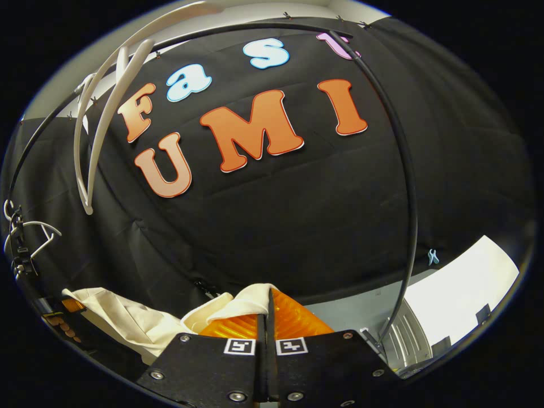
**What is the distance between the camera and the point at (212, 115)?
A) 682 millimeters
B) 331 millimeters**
A) 682 millimeters

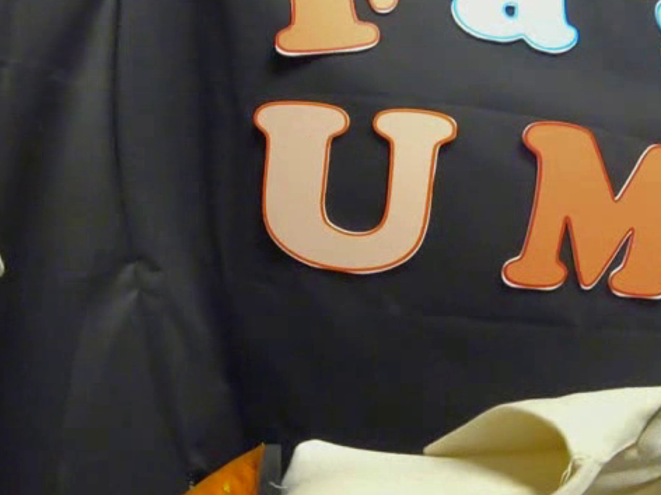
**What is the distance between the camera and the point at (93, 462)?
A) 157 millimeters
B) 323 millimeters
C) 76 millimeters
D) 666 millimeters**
D) 666 millimeters

